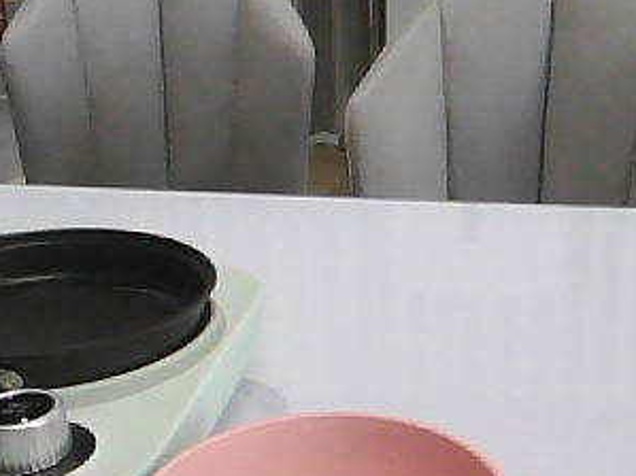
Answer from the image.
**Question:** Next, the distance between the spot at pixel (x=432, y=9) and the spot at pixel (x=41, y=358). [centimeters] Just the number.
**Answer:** 98.6

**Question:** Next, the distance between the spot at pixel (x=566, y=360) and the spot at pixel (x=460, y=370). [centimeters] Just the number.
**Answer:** 6.5

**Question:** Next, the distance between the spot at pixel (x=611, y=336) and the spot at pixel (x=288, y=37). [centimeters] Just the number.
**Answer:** 117.7

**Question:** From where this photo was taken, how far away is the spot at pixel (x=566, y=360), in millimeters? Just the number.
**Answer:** 604

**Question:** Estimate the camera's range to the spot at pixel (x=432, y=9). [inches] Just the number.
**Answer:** 52.7

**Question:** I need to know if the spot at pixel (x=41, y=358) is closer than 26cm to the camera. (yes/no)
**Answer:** no

